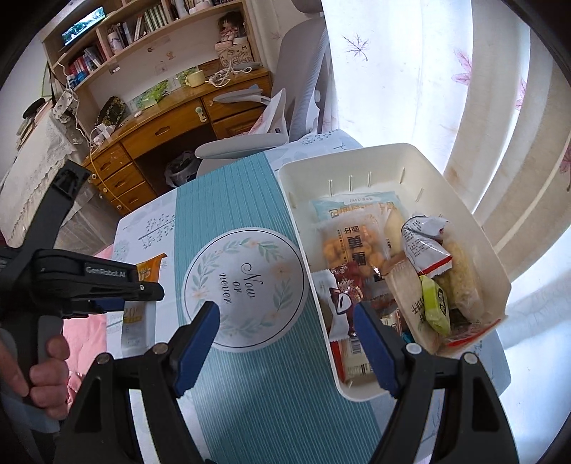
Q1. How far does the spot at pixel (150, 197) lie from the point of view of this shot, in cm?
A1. about 115.2 centimetres

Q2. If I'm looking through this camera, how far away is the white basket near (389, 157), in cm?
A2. about 32.9 centimetres

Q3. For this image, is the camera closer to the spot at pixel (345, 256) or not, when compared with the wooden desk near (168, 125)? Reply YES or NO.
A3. YES

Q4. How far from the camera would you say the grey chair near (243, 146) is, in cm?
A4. about 48.3 centimetres

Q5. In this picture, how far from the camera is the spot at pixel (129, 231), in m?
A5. about 0.439 metres

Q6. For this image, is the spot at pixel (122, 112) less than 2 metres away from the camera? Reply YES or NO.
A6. YES

